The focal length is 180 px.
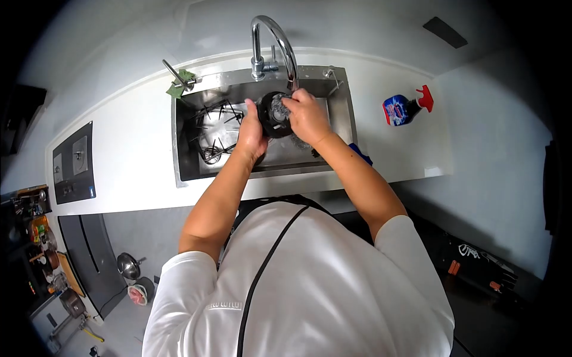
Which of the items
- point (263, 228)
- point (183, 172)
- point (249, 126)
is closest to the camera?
point (263, 228)

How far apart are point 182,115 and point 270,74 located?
409 millimetres

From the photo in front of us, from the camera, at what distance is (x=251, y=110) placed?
40.3 cm

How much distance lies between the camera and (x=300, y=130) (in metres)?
0.412

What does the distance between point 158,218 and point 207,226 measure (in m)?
1.401

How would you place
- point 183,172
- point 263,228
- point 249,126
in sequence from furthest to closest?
point 183,172
point 249,126
point 263,228

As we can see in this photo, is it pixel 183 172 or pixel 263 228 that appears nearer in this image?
pixel 263 228

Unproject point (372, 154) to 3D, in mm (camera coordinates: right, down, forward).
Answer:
(383, -134, 667)

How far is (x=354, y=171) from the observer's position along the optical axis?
1.160ft

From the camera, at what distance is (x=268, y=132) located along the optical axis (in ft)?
1.397

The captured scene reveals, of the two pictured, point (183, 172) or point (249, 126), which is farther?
point (183, 172)

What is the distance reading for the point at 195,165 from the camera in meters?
0.799

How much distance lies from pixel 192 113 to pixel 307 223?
714 millimetres

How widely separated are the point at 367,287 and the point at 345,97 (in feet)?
2.326

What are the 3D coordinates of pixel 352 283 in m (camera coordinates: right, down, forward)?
(0.096, 0.124, 0.198)

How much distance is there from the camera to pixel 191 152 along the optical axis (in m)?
0.782

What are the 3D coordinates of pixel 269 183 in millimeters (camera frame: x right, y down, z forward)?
(-31, -12, 664)

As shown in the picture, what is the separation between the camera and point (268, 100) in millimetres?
429

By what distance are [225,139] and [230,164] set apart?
19.51 inches

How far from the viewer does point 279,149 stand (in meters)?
0.859

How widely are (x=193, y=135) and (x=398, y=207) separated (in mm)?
838

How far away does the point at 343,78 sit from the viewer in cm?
64.6
